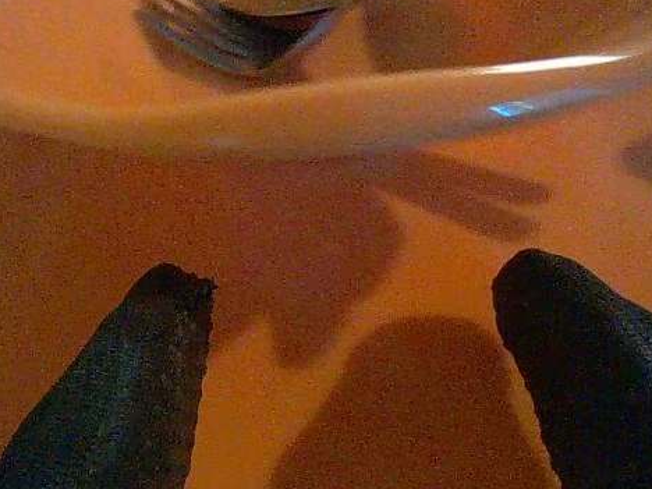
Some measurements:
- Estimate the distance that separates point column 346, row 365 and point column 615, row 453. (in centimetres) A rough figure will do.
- 5 cm
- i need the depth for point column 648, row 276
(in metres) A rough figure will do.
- 0.12 m
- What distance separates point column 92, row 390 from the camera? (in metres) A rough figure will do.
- 0.07 m
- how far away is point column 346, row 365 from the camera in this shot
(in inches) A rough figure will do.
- 4 in
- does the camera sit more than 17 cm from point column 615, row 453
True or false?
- false
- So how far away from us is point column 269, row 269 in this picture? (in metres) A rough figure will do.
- 0.12 m
